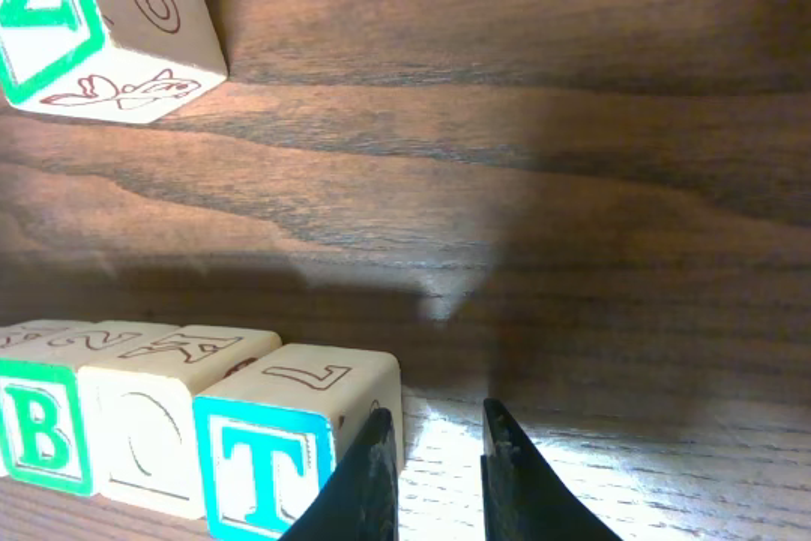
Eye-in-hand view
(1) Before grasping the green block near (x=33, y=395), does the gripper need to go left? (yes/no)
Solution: yes
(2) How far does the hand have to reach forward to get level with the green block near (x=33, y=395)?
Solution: 1.2 cm
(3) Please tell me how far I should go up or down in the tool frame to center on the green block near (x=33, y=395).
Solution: 0.2 cm up
